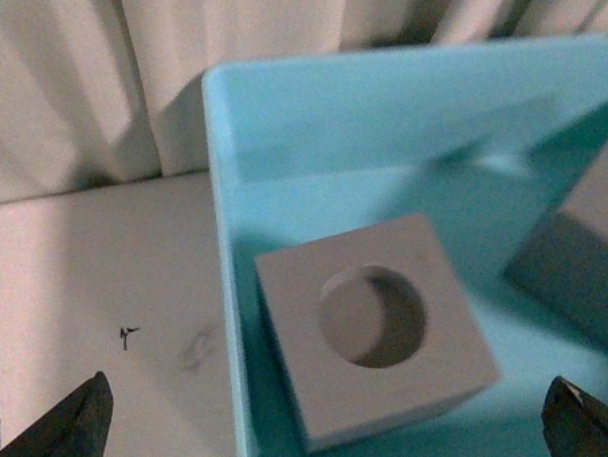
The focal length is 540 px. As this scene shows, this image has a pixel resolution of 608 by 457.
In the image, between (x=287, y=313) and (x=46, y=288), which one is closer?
(x=287, y=313)

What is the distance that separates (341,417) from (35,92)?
0.744 feet

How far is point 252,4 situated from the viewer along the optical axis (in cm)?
26.3

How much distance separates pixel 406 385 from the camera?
0.235 m

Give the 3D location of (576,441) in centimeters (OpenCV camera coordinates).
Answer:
(4.6, 3.6, 9.1)

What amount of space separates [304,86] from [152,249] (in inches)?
5.66

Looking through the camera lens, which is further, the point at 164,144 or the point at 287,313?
the point at 164,144

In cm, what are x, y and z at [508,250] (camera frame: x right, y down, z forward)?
(13.7, 1.5, 37.1)

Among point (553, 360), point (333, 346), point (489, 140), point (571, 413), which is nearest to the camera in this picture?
point (571, 413)

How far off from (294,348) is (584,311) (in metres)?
0.191

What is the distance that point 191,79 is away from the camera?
29.1cm

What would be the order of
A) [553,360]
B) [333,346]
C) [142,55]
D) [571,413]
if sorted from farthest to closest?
[553,360]
[142,55]
[333,346]
[571,413]

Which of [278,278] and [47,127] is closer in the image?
[278,278]

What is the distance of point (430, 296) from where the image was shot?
0.841 ft

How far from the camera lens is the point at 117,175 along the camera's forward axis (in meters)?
0.367

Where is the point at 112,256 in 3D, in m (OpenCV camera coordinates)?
(-0.128, 0.018, 0.348)

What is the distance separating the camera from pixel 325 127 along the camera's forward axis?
343 mm

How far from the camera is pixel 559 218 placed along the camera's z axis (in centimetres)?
29.3

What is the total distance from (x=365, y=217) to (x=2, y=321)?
9.70 inches

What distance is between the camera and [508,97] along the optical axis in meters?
0.356

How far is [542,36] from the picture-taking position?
34.2 cm

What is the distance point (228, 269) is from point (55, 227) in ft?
0.596

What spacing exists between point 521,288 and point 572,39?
5.90 inches
